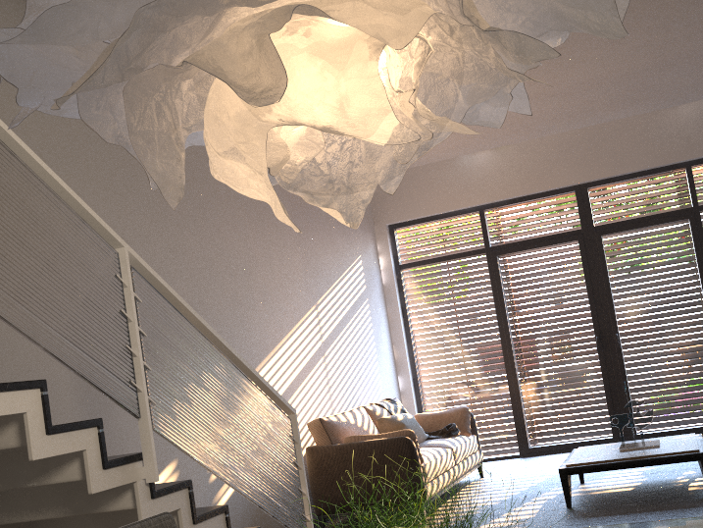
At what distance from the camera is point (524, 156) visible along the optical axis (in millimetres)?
9783

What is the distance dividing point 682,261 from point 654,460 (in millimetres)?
3800

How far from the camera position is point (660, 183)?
9.42m

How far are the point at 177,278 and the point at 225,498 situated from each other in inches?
60.7

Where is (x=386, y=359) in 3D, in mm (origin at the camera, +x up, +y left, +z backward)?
(-1090, -403, -9838)

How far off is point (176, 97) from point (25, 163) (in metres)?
1.95

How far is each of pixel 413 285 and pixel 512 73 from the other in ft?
28.7

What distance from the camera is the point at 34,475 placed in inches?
136

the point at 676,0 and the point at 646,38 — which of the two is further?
the point at 646,38

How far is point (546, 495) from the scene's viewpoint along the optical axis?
6.95 metres

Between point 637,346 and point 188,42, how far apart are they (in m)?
8.72

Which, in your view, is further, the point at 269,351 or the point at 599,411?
the point at 599,411

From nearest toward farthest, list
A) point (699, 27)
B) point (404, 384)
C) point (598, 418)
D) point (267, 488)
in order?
point (267, 488), point (699, 27), point (598, 418), point (404, 384)

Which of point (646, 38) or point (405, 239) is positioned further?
point (405, 239)

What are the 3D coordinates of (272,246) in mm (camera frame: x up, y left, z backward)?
(144, 679, -7480)

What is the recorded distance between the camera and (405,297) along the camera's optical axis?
405 inches

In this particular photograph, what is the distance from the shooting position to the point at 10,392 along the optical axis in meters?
3.01

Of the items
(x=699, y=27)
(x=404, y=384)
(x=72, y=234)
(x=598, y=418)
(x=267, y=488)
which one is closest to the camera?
(x=72, y=234)

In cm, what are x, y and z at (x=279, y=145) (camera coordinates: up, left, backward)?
(22, 13, -162)

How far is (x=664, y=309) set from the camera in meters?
9.31

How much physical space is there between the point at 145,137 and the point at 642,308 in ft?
28.4

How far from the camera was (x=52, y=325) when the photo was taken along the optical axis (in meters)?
3.20

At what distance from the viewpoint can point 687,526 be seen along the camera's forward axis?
6.68ft
